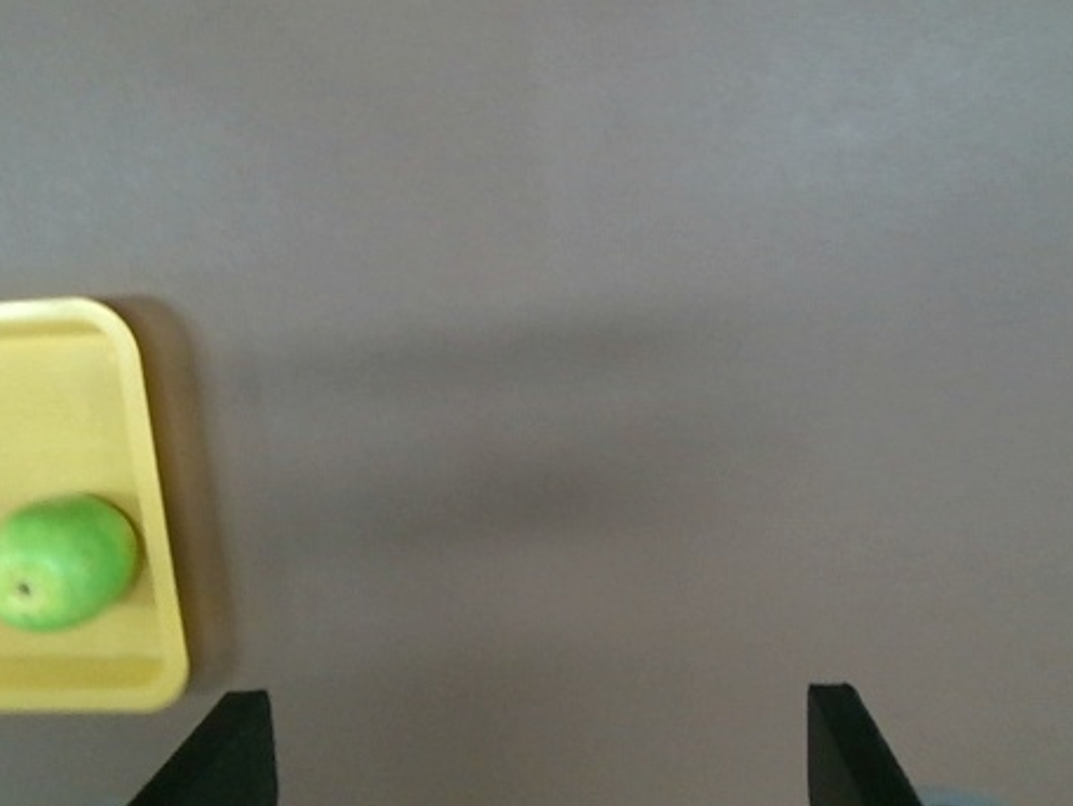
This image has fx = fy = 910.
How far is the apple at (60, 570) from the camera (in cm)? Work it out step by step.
Real span ≈ 7.6 cm
Edge pixels: (38, 504), (78, 624)
Apparent span = √((78 − 38)² + (624 − 504)²) = 126 px
Depth = focal length × real span / apparent span = 910 × 7.6 / 126 = 54.9 cm
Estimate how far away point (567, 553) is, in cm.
55.0
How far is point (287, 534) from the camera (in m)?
0.572
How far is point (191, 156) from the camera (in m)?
0.535
